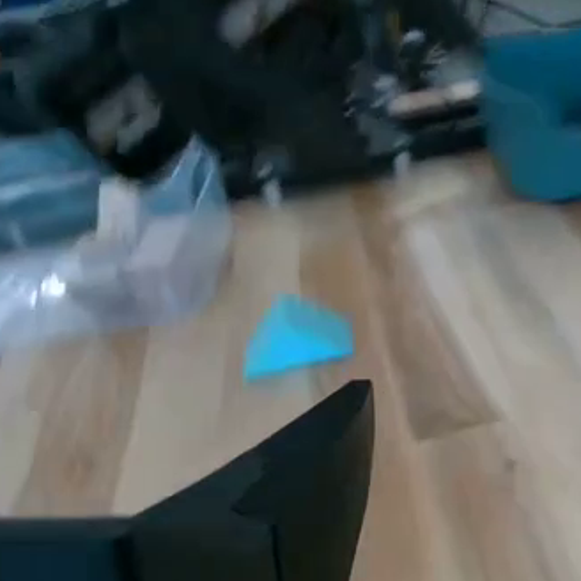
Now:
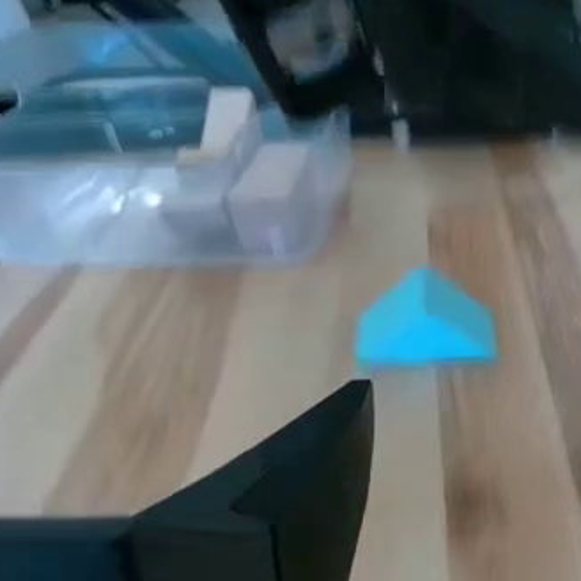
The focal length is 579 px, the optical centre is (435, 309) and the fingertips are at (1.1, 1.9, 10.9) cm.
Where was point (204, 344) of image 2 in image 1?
[120, 392]
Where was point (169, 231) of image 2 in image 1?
[79, 309]
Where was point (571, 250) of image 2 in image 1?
[414, 261]
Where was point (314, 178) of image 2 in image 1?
[197, 241]
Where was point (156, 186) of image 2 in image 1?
[63, 274]
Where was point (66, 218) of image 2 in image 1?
out of view
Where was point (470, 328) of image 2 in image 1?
[333, 337]
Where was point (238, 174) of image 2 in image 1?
[131, 250]
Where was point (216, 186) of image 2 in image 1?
[112, 263]
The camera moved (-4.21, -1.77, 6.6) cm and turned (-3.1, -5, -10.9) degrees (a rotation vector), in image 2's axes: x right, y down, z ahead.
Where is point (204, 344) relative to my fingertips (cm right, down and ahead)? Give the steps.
Match in image 1: (120, 392)
Lens distortion: small
With the camera's turn undone = (120, 392) rotated by (3.1, 5, 10.9) degrees = (177, 304)
Shift in y = 304 - 344 = -40 px
Pixels from centre = 304 - 309 = -5 px
Depth = (focal length × move down - pixels from centre × move ahead) / shift = (579 × (-1.77) - (-5) × 6.6) / (-40) = (-1024.83 - (-33)) / (-40) = -991.83 / (-40) = 24.8 cm
Right of the camera = (x - centre x) × depth / focal length = (204 - 435) × 24.8 / 579 = -9.9 cm
Down from the camera = (y - centre y) × depth / focal length = (344 - 309) × 24.8 / 579 = 1.5 cm
From the fingertips = (right, down, depth) - fingertips = (-9.9, 1.5, 24.8) - (1.1, 1.9, 10.9) = (-11.0, -0.4, 13.9) cm
Between the fingers? no
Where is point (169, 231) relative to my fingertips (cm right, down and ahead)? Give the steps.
Match in image 1: (79, 309)
Lens distortion: small, but the shift is too small to rely on once the turn is undone
Estimated depth ≈ 28.5 cm
Right of the camera = (x - centre x) × depth / focal length = (169 - 435) × 28.5 / 579 = -13.1 cm
Down from the camera = (y - centre y) × depth / focal length = (231 - 309) × 28.5 / 579 = -3.8 cm
From the fingertips = (right, down, depth) - fingertips = (-13.1, -3.8, 28.5) - (1.1, 1.9, 10.9) = (-14.2, -5.7, 17.6) cm
Between the fingers? no
